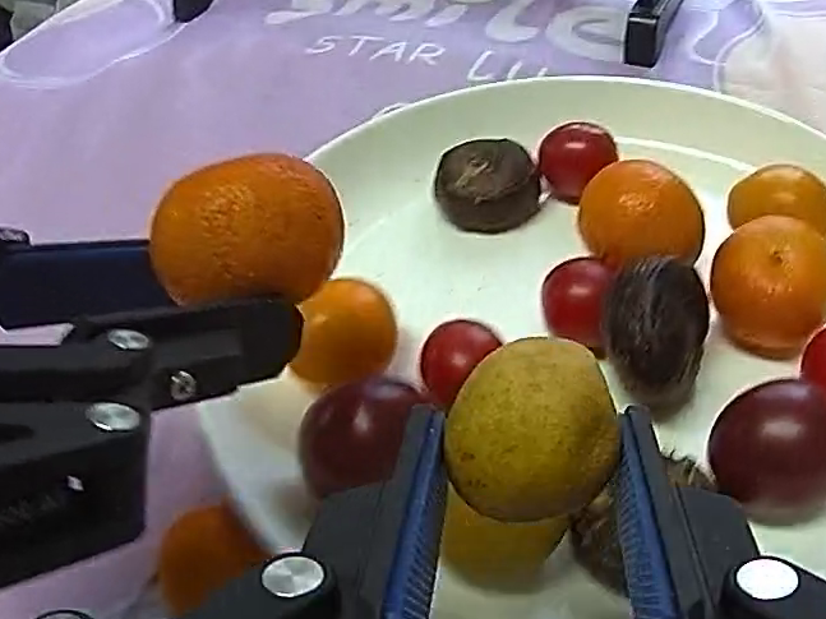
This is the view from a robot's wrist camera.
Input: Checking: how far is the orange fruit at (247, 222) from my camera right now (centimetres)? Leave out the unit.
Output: 15.2
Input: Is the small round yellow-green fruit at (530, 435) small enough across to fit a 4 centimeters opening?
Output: Yep.
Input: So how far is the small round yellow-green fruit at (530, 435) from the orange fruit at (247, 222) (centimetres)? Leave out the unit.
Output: 7.8
